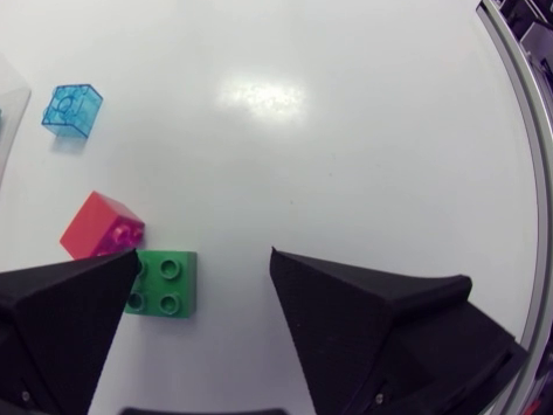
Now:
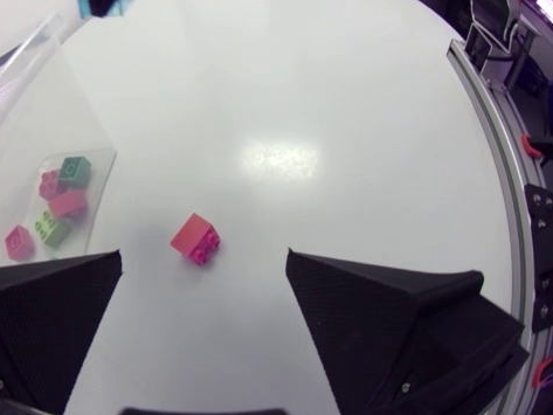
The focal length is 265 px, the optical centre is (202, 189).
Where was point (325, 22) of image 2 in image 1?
out of view
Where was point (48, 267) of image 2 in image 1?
on the gripper
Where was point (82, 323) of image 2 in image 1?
on the gripper
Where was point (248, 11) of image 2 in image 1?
out of view
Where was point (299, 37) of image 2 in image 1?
out of view
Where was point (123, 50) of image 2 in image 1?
out of view
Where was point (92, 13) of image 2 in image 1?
out of view
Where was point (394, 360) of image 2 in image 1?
on the gripper
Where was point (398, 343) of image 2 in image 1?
on the gripper
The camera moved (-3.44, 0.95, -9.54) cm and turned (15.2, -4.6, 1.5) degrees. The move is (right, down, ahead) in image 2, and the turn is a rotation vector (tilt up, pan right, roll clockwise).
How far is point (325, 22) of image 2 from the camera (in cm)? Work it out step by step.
Same point in image 1: out of view, so can't triangulate
Depth by eye ≈ 34.9 cm
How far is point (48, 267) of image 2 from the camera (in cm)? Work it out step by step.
Same point in image 1: it moves with the camera, so can't triangulate
Depth by eye ≈ 6.4 cm
